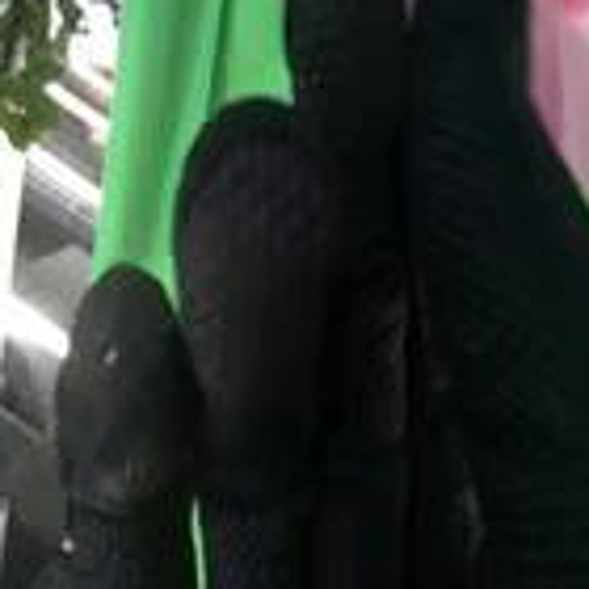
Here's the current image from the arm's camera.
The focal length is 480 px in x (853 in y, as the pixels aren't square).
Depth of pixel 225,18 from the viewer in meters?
approx. 1.20 meters
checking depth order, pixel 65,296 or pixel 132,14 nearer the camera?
pixel 132,14
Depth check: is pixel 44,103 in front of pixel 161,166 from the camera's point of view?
no
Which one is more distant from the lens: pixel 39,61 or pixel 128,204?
pixel 39,61
